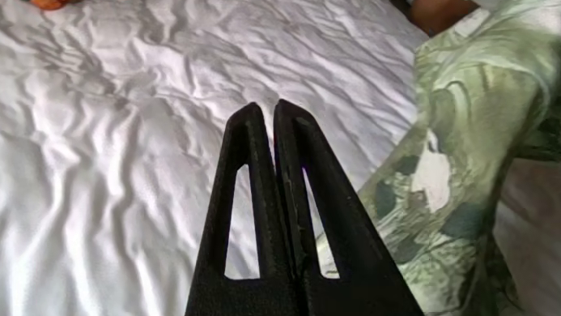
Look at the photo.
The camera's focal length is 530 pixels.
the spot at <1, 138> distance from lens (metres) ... 0.606
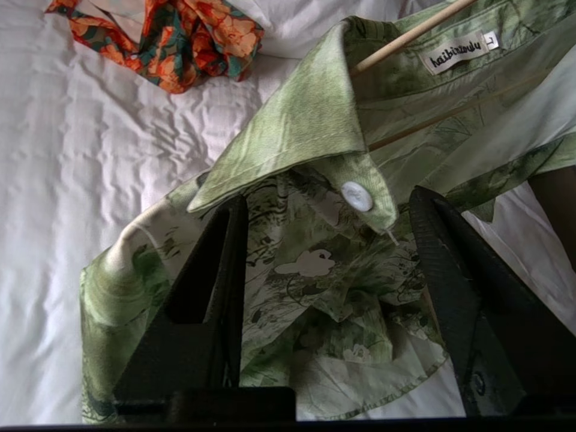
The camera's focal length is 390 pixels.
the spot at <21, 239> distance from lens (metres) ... 0.582
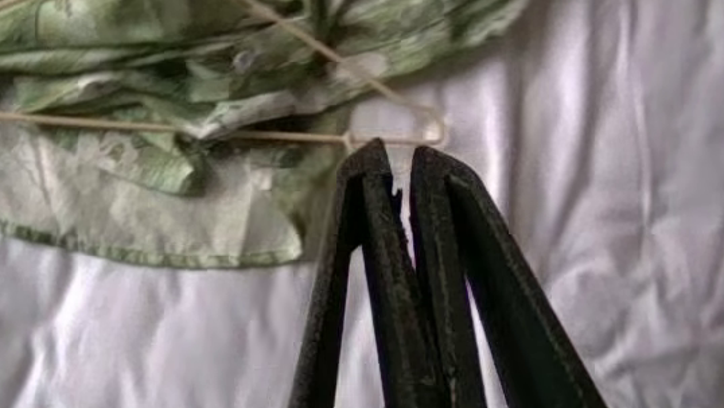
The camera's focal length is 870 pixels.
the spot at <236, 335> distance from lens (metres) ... 0.570
